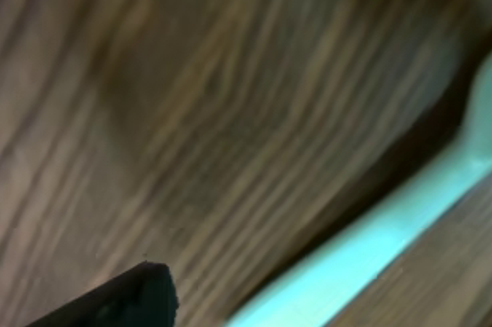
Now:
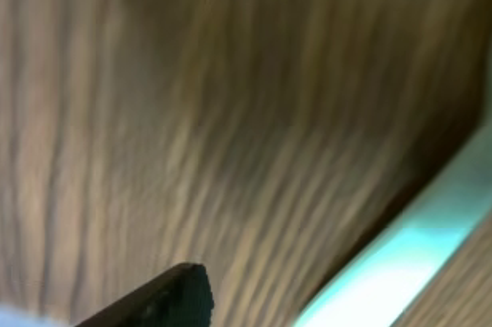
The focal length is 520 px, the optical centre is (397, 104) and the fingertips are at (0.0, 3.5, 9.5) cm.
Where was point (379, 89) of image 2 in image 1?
[364, 107]
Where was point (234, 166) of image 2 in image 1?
[210, 162]
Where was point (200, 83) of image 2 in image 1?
[203, 81]
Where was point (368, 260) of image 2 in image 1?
[318, 259]
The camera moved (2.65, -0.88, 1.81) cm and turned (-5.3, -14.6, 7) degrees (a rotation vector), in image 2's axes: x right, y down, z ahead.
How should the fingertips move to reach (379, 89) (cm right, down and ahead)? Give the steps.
Match in image 1: (364, 107)
Lens distortion: small
Corrected for the turn = (364, 107) rotated by (5.3, 14.6, -7) degrees = (495, 54)
Disparity in x = 495 - 379 = 116 px
Pixels from centre = 495 - 397 = 98 px
Depth = (focal length * move right - pixels from centre * move ahead) / disparity = (520 * 2.65 - 98 * 1.81) / 116 = (1378 - 177.38) / 116 = 1200.62 / 116 = 10.4 cm
Right of the camera = (x - centre x) * depth / focal length = (379 - 397) * 10.4 / 520 = -0.4 cm
Down from the camera = (y - centre y) * depth / focal length = (89 - 104) * 10.4 / 520 = -0.3 cm
Offset = (right, down, depth) - fingertips = (-0.4, -0.3, 10.4) - (0.0, 3.5, 9.5) = (-0.4, -3.8, 0.9) cm
Between the fingers? no
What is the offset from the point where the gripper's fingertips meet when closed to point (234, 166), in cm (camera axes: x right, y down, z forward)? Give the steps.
Match in image 1: (210, 162)
Lens distortion: small
Corrected for the turn = (210, 162) rotated by (5.3, 14.6, -7) degrees = (355, 125)
Disparity in x = 355 - 234 = 121 px
Pixels from centre = 355 - 397 = -42 px
Depth = (focal length * move right - pixels from centre * move ahead) / disparity = (520 * 2.65 - (-42) * 1.81) / 121 = (1378 - (-76.02)) / 121 = 1454.02 / 121 = 12.0 cm
Right of the camera = (x - centre x) * depth / focal length = (234 - 397) * 12.0 / 520 = -3.8 cm
Down from the camera = (y - centre y) * depth / focal length = (166 - 104) * 12.0 / 520 = 1.4 cm
Offset = (right, down, depth) - fingertips = (-3.8, 1.4, 12.0) - (0.0, 3.5, 9.5) = (-3.8, -2.1, 2.5) cm
Between the fingers? no
